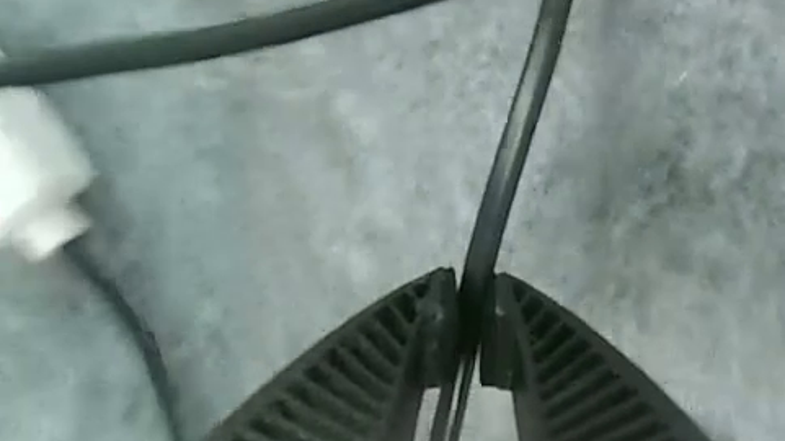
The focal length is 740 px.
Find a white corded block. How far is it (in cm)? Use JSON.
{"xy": [38, 170], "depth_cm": 15.8}
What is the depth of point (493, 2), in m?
0.15
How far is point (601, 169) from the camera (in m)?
0.15
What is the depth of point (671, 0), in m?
0.15
